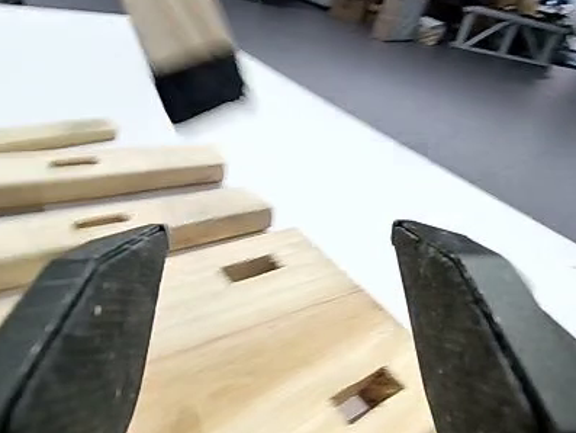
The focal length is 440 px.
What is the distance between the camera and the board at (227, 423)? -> about 6.4 in
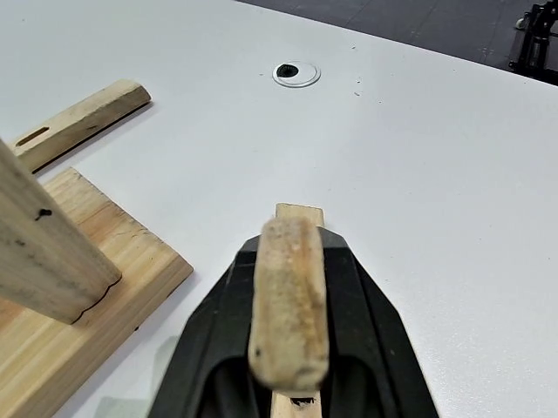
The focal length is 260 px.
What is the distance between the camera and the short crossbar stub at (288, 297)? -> about 2.3 in
